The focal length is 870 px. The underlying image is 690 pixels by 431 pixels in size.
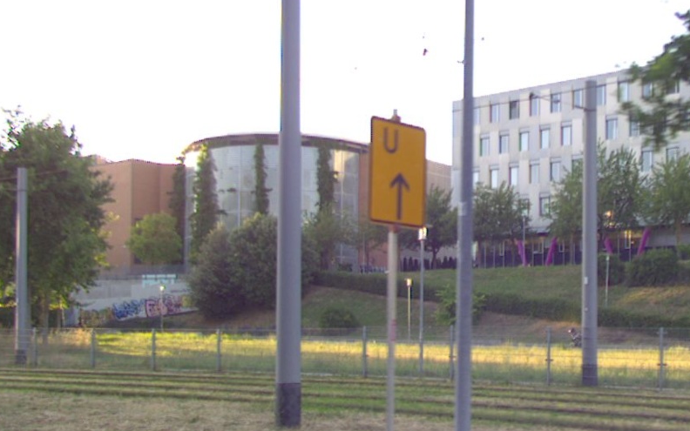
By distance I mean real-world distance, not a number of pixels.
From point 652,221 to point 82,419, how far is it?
63.8m

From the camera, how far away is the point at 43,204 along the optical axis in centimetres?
3616

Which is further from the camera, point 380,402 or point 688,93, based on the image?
point 380,402

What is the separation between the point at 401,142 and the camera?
627 cm

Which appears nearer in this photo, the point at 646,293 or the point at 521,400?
the point at 521,400

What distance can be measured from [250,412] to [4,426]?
11.1ft

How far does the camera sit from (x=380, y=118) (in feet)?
20.1

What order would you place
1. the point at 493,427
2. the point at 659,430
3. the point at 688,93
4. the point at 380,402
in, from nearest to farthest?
the point at 688,93 < the point at 659,430 < the point at 493,427 < the point at 380,402

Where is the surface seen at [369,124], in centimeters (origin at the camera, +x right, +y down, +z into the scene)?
(19, -60, 608)

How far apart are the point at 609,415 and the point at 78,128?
37.9 meters

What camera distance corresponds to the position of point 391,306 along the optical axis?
7453cm

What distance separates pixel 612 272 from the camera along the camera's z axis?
63742mm

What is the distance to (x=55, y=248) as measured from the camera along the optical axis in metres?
36.8

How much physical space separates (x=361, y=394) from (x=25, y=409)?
18.6ft

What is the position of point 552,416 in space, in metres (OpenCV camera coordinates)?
(2.84, 2.66, 11.44)

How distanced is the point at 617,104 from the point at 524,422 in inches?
265

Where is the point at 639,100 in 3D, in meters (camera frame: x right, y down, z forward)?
(1.88, -0.72, 5.45)

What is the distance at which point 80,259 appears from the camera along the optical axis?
35.6m

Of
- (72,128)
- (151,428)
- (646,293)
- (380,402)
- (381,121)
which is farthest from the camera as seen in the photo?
(646,293)

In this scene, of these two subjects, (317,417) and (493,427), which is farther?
(317,417)

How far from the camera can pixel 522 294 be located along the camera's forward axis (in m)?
68.7

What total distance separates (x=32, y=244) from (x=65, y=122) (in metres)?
10.3

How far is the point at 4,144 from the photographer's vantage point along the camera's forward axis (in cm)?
3731
